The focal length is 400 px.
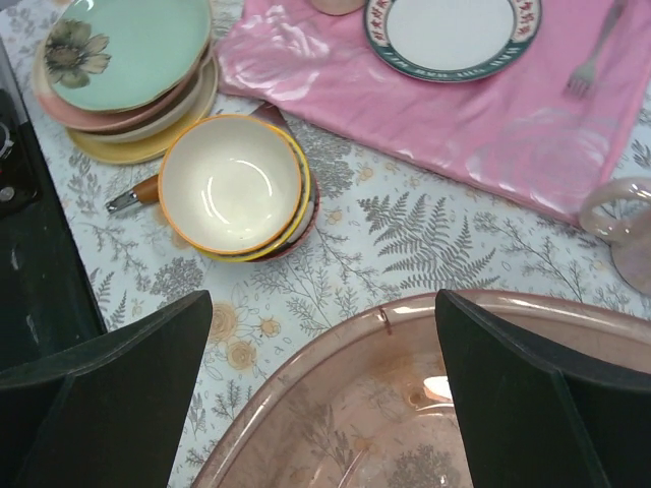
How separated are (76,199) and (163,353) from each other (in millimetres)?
458

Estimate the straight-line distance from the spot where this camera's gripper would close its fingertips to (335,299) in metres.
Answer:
0.247

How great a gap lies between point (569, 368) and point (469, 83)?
432 mm

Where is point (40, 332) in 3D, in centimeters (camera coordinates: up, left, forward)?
(-9.1, 30.9, 42.7)

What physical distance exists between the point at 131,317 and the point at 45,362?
1.213 ft

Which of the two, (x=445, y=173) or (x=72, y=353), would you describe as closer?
(x=72, y=353)

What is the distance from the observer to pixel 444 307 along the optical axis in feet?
0.456

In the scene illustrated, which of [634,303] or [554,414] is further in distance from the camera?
[634,303]

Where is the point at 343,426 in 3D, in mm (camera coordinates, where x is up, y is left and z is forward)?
(-159, -16, 356)

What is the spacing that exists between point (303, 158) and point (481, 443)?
0.854ft

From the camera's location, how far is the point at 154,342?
10.1 centimetres

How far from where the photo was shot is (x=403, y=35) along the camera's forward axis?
0.472 metres

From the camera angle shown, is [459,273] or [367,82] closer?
[459,273]

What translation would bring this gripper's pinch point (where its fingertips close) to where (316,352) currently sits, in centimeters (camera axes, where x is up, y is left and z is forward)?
(-4.0, 0.4, 7.7)

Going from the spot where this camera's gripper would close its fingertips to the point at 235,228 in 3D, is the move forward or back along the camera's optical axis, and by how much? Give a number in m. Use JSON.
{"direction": "forward", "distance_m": 0.177}

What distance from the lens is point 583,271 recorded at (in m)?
0.370

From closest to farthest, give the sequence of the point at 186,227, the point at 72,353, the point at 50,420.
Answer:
the point at 50,420, the point at 72,353, the point at 186,227

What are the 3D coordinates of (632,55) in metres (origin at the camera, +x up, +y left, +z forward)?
(0.206, -0.327, 0.422)

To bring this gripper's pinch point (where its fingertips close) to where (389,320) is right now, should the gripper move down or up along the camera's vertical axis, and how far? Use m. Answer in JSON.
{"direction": "down", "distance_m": 0.022}

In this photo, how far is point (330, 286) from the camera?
0.399 metres

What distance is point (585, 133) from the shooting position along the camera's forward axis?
0.398 metres

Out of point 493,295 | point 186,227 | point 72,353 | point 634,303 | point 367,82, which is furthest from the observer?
point 367,82

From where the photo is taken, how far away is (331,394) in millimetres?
367

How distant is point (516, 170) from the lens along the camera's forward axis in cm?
39.0

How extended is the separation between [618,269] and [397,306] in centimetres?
26.5

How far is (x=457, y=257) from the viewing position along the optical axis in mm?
391

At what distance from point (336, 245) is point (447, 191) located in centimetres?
12.8
